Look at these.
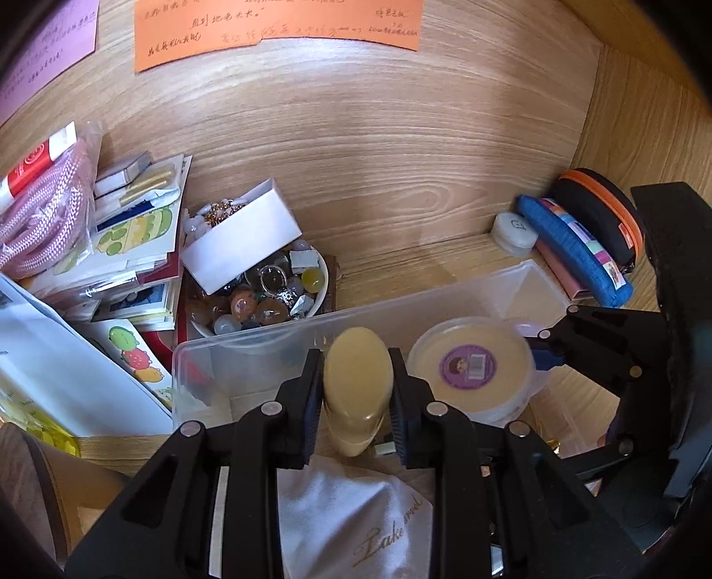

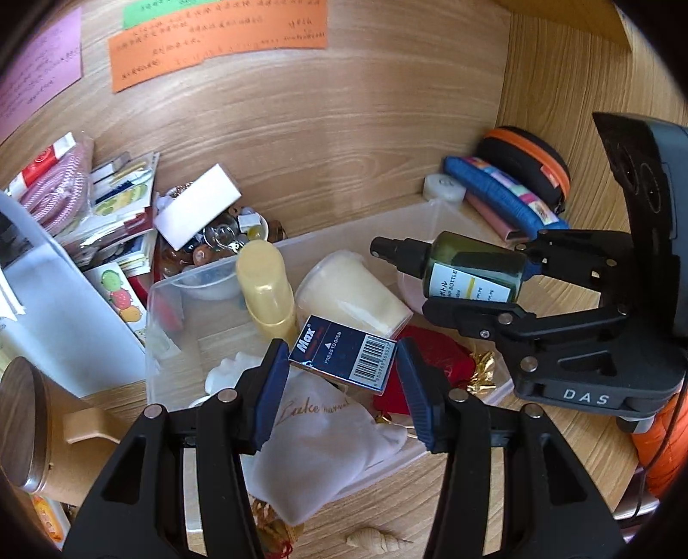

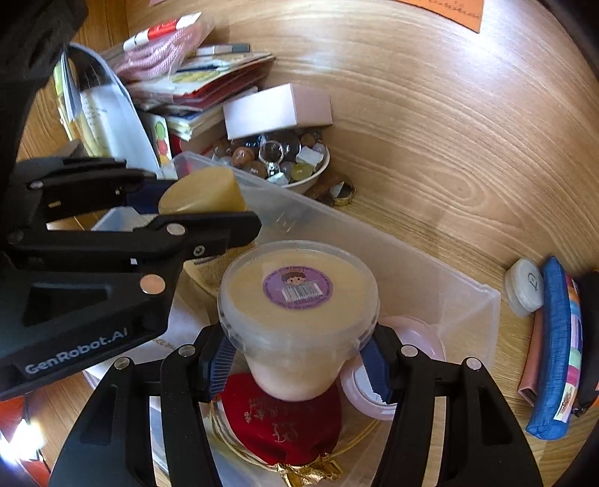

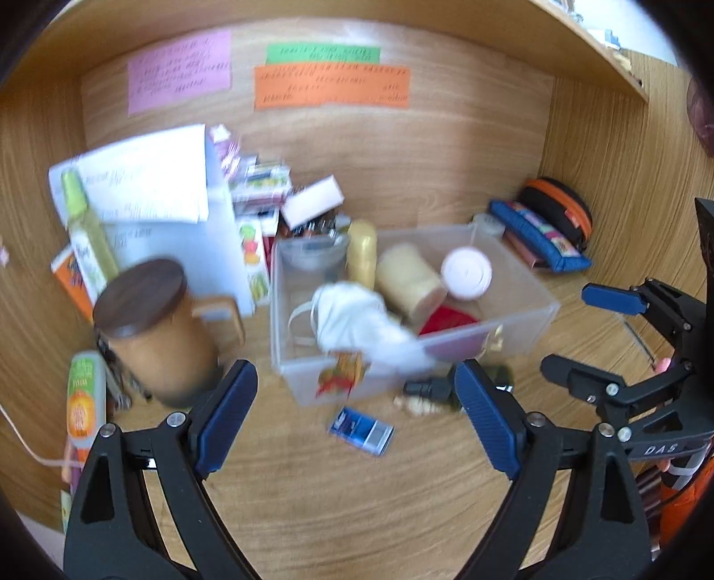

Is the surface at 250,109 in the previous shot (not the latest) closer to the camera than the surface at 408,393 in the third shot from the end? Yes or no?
no
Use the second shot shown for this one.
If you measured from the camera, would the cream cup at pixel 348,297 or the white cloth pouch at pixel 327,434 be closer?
the white cloth pouch
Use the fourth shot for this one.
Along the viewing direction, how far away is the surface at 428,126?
approximately 35.2cm
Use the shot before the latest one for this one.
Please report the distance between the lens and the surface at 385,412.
approximately 9.8cm
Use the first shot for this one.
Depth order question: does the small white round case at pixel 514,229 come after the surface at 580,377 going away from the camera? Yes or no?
yes
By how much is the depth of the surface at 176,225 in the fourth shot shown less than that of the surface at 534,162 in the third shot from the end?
4.9cm
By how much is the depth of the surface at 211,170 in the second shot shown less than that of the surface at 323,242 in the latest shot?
12.8cm
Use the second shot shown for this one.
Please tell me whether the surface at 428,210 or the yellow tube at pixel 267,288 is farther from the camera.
the surface at 428,210
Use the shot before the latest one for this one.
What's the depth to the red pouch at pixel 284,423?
approximately 10.5cm
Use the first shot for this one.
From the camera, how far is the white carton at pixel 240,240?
approximately 14.5cm
